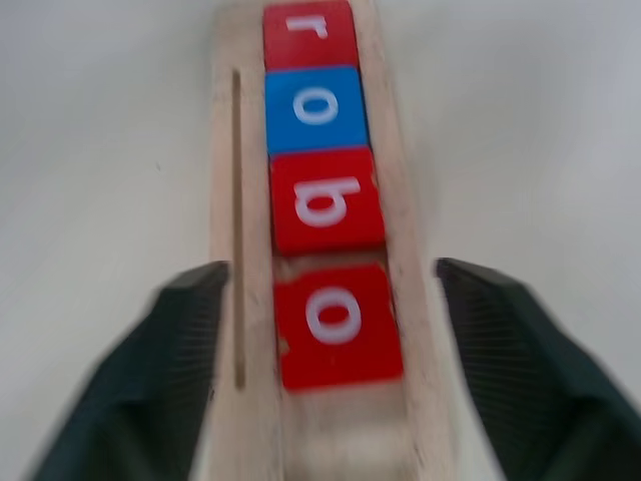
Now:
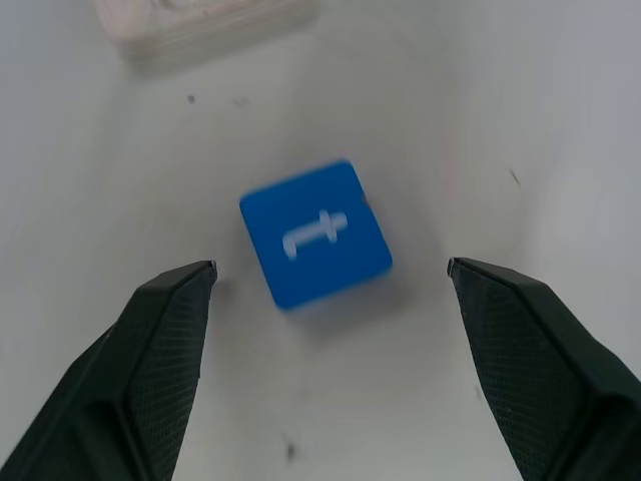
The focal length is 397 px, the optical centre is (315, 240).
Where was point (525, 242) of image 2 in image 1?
out of view
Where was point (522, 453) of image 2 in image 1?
on the gripper
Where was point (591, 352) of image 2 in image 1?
on the gripper
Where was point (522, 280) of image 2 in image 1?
on the gripper
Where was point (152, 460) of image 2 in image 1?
on the gripper
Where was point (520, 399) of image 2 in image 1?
on the gripper
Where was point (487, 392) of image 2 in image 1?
on the gripper
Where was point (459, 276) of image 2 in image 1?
on the gripper
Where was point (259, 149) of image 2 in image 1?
out of view
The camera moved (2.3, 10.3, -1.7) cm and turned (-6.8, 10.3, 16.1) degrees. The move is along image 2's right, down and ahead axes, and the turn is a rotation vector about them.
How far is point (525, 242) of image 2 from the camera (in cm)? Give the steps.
Same point in image 1: out of view, so can't triangulate
Depth by eye ≈ 12.5 cm
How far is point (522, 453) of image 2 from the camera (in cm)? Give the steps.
Same point in image 1: it moves with the camera, so can't triangulate
Depth by eye ≈ 6.8 cm
